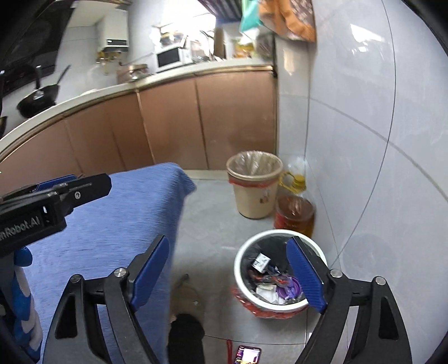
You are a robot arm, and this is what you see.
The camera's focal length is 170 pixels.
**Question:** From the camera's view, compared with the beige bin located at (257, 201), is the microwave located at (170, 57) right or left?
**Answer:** left

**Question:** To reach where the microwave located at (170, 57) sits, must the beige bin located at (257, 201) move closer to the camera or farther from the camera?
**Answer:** farther

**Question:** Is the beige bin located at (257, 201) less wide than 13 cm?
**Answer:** no

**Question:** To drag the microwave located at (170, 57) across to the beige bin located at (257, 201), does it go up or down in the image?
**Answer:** down

